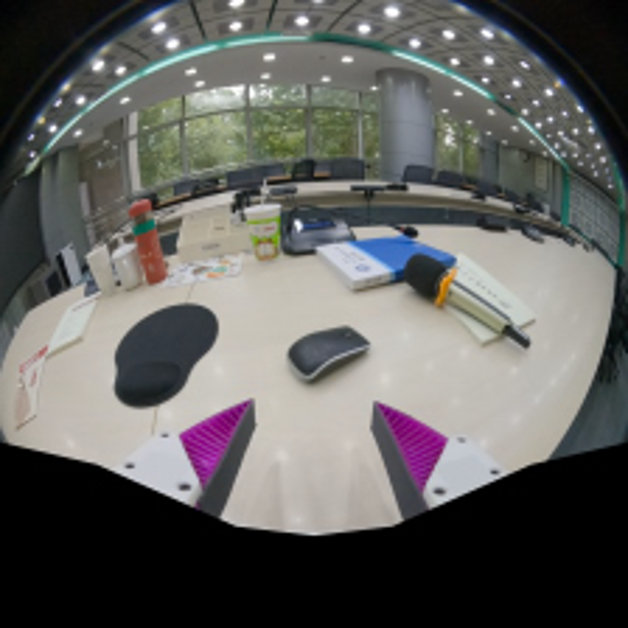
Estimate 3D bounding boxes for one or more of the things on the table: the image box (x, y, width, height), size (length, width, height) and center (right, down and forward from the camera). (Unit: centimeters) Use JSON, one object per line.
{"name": "black computer mouse", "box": [289, 325, 81, 56], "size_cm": [9.8, 5.3, 2.8], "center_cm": [1.9, 5.2, 31.0]}

